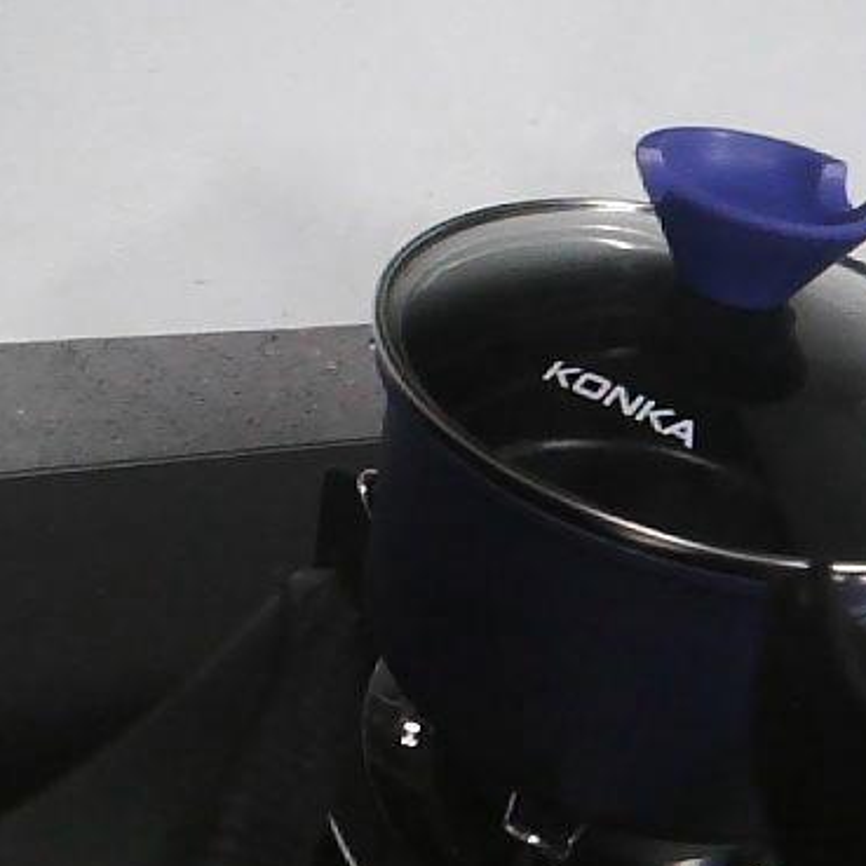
end effector tip to the lid knob distance: 14.0 cm
